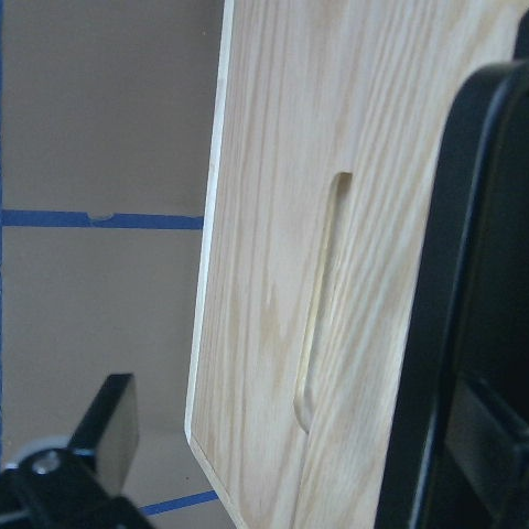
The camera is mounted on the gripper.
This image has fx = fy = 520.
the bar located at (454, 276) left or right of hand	Right
